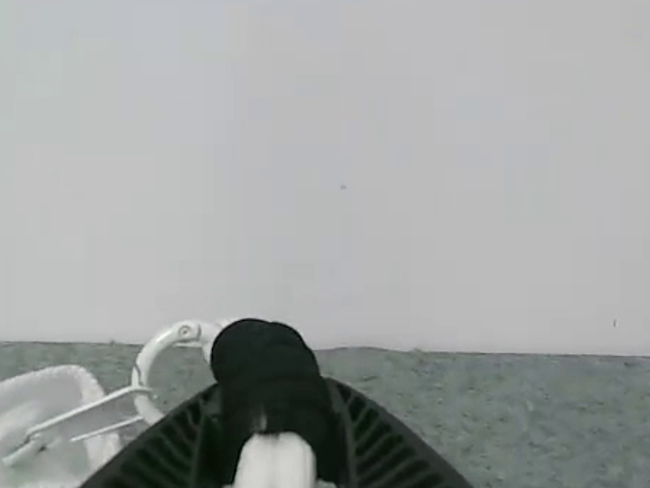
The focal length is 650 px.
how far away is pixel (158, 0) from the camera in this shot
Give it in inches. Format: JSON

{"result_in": 15.5}

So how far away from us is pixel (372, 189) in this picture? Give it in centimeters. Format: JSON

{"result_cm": 44.6}

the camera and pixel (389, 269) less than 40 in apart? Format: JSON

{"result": true}

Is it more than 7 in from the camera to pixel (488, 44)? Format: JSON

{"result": true}

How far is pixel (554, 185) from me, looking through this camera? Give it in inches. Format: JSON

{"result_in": 17.6}

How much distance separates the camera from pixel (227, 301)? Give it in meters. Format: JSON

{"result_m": 0.473}

